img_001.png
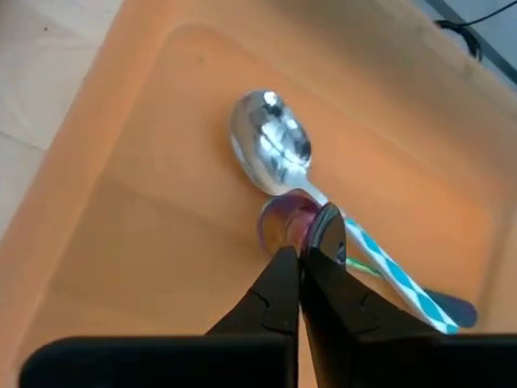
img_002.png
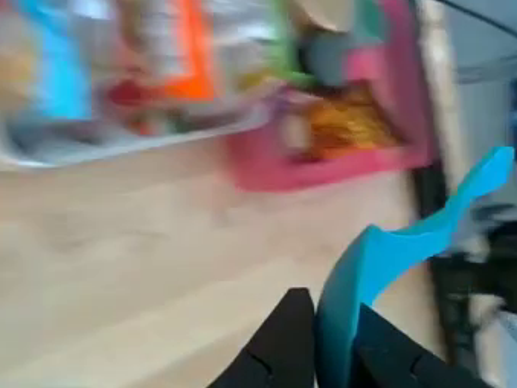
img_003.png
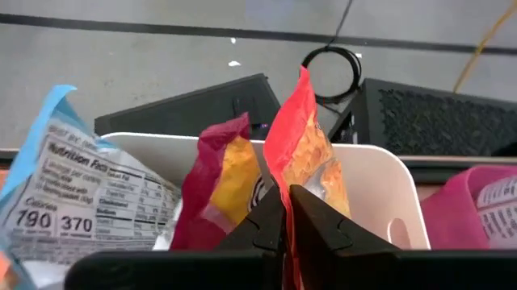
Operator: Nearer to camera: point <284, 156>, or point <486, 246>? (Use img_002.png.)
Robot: Pretty sure it's point <284, 156>.
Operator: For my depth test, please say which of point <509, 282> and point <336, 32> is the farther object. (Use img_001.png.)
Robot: Point <509, 282> is the farther one.
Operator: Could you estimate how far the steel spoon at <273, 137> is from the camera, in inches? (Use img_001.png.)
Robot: 5.9 inches, roughly.
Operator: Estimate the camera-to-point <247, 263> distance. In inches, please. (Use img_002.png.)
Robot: Around 17.8 inches.
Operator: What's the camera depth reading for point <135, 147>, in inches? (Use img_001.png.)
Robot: Somewhere near 5.5 inches.
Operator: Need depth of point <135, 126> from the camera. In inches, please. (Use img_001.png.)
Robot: 5.5 inches from the camera.
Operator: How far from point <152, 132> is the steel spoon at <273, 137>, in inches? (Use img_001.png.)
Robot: Close to 2.0 inches.
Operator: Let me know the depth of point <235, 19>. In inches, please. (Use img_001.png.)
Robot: Somewhere near 6.2 inches.
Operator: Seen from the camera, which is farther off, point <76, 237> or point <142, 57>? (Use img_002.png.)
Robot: It's point <76, 237>.
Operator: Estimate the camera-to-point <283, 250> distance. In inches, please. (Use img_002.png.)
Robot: It's roughly 19.0 inches from the lens.
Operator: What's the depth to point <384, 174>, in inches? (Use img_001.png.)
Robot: That's 7.6 inches.
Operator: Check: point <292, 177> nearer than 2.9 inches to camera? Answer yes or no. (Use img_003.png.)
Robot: no
